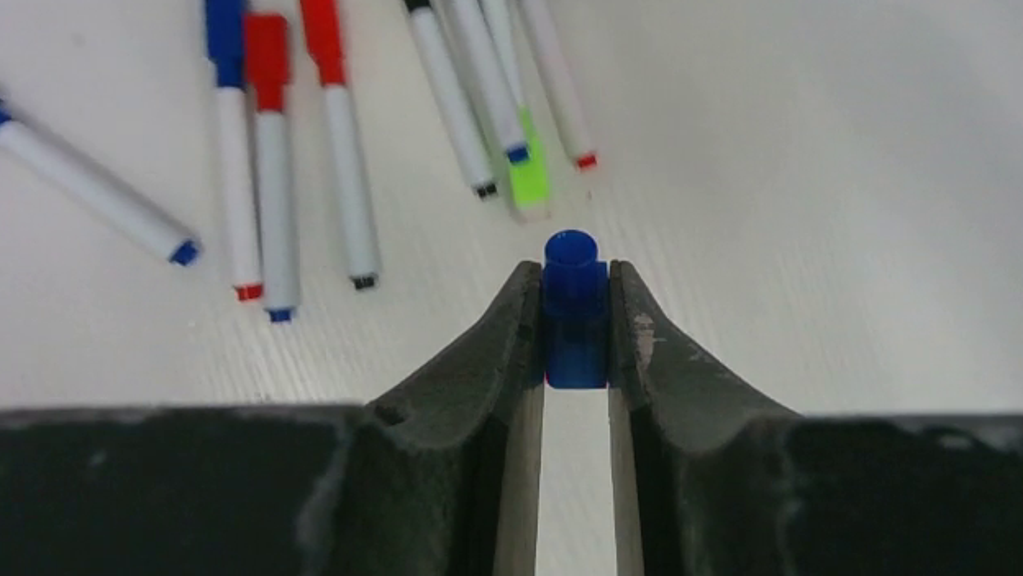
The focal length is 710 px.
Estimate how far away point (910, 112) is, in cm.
29.8
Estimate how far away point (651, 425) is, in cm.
6.8
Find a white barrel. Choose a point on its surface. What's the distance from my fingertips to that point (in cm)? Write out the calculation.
Where the fingertips would meet: pixel (578, 277), depth ≈ 14.9 cm
White barrel: pixel (128, 212), depth ≈ 23.4 cm
Forward = object depth - fingertip depth = 23.4 - 14.9 = 8.5 cm
Right of the fingertips ≈ -15.1 cm
Down from the fingertips ≈ -1.1 cm
Distance = √(forward² + right² + down²) = √(8.5² + (-15.1)² + (-1.1)²) = 17.4 cm
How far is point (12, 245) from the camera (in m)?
0.23
